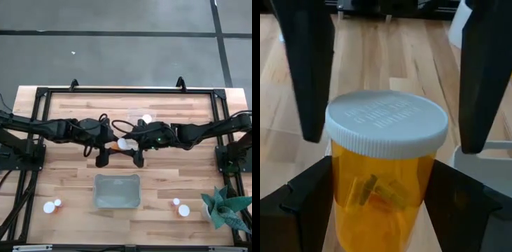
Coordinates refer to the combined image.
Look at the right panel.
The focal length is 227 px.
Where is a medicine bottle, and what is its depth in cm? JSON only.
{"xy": [383, 161], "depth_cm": 7.4}
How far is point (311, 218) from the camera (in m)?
0.069
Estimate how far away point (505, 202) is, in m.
0.063
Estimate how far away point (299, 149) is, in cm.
30.4
